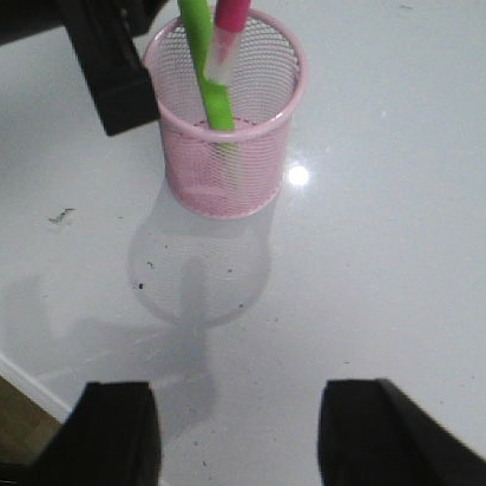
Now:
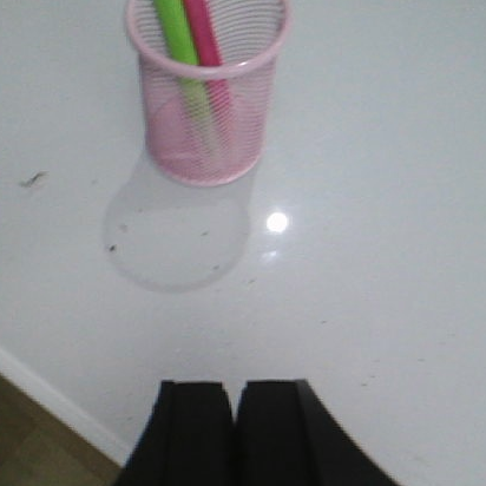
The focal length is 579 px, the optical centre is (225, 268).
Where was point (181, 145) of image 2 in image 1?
[203, 187]
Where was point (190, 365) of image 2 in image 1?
[216, 403]
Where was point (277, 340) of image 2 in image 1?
[298, 378]
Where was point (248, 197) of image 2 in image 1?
[269, 230]
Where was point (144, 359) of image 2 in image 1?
[173, 398]
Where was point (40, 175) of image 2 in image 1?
[68, 211]
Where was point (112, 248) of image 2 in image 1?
[140, 285]
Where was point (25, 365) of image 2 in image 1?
[63, 404]
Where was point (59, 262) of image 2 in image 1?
[90, 301]
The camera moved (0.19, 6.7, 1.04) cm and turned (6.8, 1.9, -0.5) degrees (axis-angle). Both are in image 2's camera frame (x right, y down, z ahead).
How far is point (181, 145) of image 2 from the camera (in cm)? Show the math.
In image 1: (203, 187)
Lens distortion: small
With the camera's turn undone = (203, 187) rotated by (-6.8, -1.9, 0.5) degrees = (184, 256)
Disparity in y = 256 - 145 = 111 px
Pixels from centre = 256 - 268 = -12 px
Depth = (focal length * move down - pixels from centre * move ahead) / disparity = (579 * 6.7 - (-12) * 1.04) / 111 = (3879.3 - (-12.48)) / 111 = 3891.78 / 111 = 35.1 cm
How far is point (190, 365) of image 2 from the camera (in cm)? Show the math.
In image 1: (216, 403)
Lens distortion: small
With the camera's turn undone = (216, 403) rotated by (-6.8, -1.9, 0.5) degrees = (195, 478)
Disparity in y = 478 - 365 = 113 px
Pixels from centre = 478 - 268 = 210 px
Depth = (focal length * move down - pixels from centre * move ahead) / disparity = (579 * 6.7 - 210 * 1.04) / 113 = (3879.3 - 218.4) / 113 = 3660.9 / 113 = 32.4 cm
